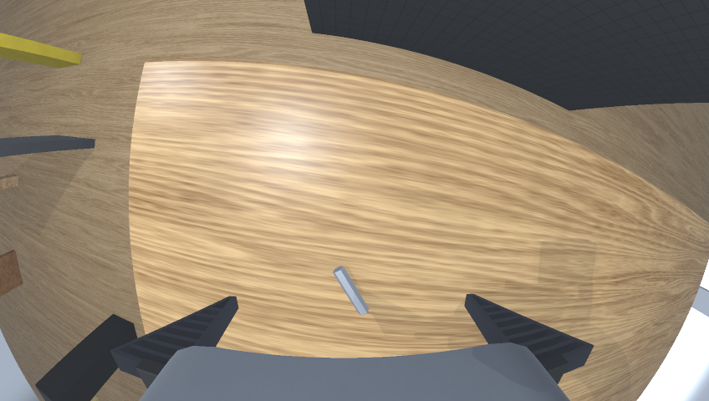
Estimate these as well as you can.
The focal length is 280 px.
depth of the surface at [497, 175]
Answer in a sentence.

It's 18.6 centimeters away.

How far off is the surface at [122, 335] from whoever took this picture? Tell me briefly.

93.6 centimeters from the camera.

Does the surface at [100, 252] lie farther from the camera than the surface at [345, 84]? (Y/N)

Y.

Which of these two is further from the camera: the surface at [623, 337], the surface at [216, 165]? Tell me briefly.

The surface at [623, 337].

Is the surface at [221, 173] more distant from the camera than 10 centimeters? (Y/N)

Y.

